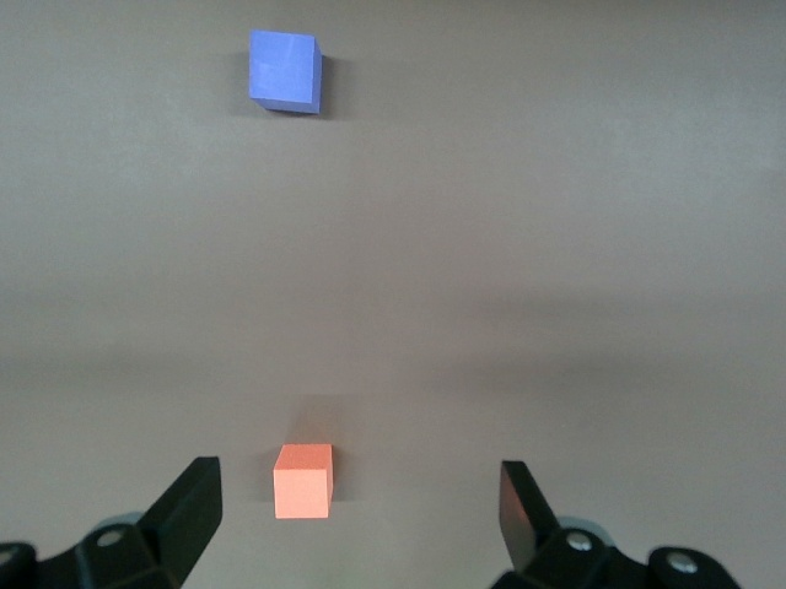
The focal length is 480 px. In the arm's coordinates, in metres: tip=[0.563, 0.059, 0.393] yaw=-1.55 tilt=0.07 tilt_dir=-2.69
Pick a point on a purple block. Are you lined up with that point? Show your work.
Purple block: at (284, 70)
Going straight down, the gripper lands at: (372, 285)
Offset right in the image ≈ -0.078 m
Offset up in the image ≈ 0.219 m
Image right, in the arm's axes = (cos(yaw), sin(yaw)) = (cos(-1.55), sin(-1.55)) = (0.021, -1.000)
Image up, in the arm's axes = (-sin(yaw), cos(yaw)) = (1.000, 0.021)
Move = offset right · image right + offset up · image up = -0.078 · (0.021, -1.000) + 0.219 · (1.000, 0.021) = (0.217, 0.083) m
Target = tip + move = (0.563, 0.059) + (0.217, 0.083) = (0.780, 0.142) m
Length of the move = √(0.217² + 0.083²) = 0.232 m
Lined up (within 0.02 m)? 0.232 ≥ 0.02, so no
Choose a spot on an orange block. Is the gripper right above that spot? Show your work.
Orange block: at (302, 479)
Going straight down, the gripper lands at: (372, 285)
Offset right in the image ≈ -0.083 m
Offset up in the image ≈ -0.212 m
Image right, in the arm's axes = (cos(yaw), sin(yaw)) = (cos(-1.55), sin(-1.55)) = (0.021, -1.000)
Image up, in the arm's axes = (-sin(yaw), cos(yaw)) = (1.000, 0.021)
Move = offset right · image right + offset up · image up = -0.083 · (0.021, -1.000) + (-0.212) · (1.000, 0.021) = (-0.214, 0.079) m
Target = tip + move = (0.563, 0.059) + (-0.214, 0.079) = (0.349, 0.138) m
Length of the move = √((-0.214)² + 0.079²) = 0.228 m
Lined up (within 0.02 m)? 0.228 ≥ 0.02, so no
